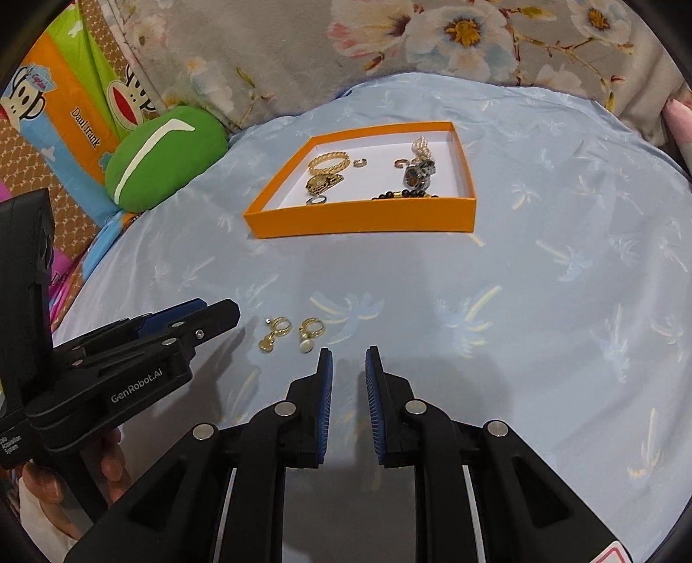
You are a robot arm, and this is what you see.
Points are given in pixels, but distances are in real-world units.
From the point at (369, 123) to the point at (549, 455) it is 485 mm.
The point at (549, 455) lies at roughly 84 mm from the camera.
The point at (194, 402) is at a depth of 155 mm.
